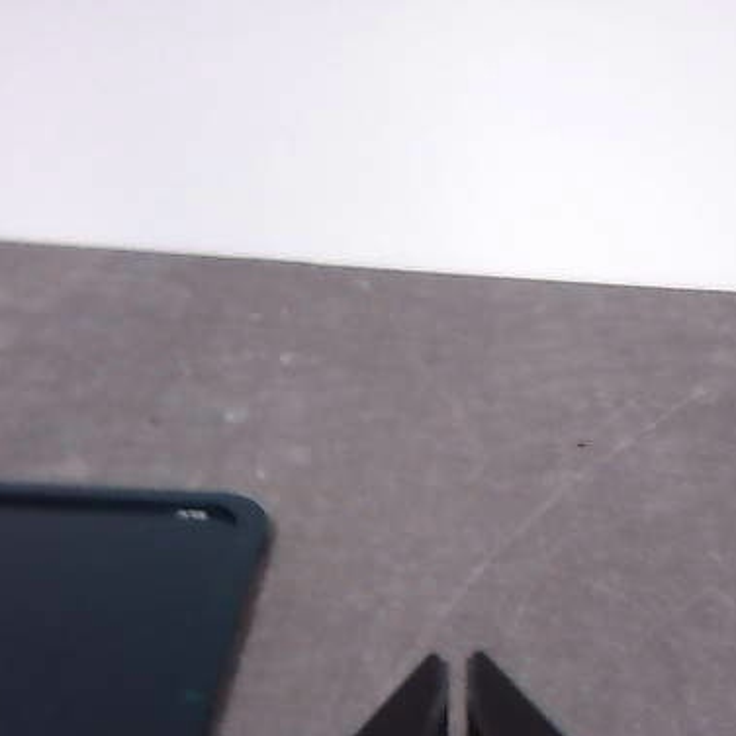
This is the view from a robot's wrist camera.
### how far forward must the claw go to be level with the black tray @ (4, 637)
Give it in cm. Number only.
16.4

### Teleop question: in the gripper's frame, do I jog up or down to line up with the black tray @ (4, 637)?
down

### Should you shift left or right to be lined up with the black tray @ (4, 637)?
left

